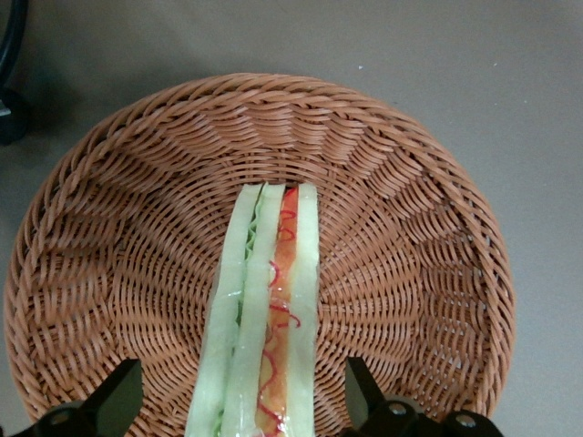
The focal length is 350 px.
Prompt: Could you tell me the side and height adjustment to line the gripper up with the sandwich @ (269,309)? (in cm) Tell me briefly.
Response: It needs 0.1 centimeters right and 1.1 centimeters up.

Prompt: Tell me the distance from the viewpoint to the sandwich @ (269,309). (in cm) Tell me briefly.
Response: Depth: 16.6 centimeters.

